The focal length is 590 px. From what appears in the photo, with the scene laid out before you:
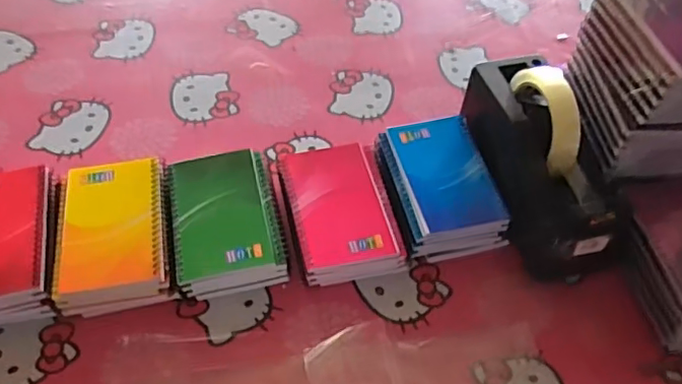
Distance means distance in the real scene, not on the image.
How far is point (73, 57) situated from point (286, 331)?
1.436 feet

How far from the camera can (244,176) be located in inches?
21.76

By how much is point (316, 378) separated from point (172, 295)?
143mm

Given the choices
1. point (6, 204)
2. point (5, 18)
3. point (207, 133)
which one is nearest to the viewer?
point (6, 204)

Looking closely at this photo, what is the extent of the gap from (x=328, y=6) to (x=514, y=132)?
35.7 centimetres

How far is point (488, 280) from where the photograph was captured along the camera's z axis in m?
0.529

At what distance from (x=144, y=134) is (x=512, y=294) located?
0.405 metres

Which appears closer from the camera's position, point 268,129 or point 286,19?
point 268,129

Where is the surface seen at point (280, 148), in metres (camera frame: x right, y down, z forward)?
(-0.064, -0.045, 0.617)

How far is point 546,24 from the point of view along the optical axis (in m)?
0.768

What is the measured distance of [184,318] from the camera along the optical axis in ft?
1.632

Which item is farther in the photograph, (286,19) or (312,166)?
(286,19)

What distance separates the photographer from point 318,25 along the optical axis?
29.52 inches

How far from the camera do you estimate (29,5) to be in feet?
2.472

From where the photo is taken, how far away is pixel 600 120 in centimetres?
53.4

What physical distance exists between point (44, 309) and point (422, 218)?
32.9 centimetres

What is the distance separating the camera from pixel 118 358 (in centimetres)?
47.5

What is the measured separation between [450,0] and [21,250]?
23.74 inches

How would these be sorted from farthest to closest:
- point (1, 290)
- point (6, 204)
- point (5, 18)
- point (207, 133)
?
point (5, 18), point (207, 133), point (6, 204), point (1, 290)

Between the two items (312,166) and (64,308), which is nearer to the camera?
(64,308)

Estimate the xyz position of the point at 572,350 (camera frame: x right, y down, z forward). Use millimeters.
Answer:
(194, 133, 489)

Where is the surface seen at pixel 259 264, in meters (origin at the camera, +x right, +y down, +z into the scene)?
(-0.069, 0.062, 0.498)

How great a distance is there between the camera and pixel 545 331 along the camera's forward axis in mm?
498
